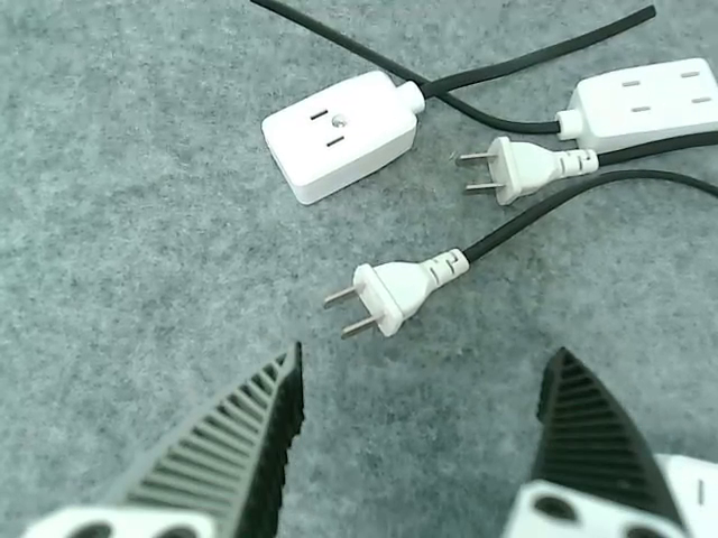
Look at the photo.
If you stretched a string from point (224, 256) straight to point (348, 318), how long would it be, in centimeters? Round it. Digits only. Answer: 4
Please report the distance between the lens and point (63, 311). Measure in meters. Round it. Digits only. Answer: 0.15
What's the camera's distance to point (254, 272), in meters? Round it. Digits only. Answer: 0.16
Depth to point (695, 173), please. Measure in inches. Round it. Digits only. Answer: 7
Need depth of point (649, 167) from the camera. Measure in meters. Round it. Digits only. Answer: 0.18
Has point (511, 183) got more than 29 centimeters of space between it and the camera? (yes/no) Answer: no
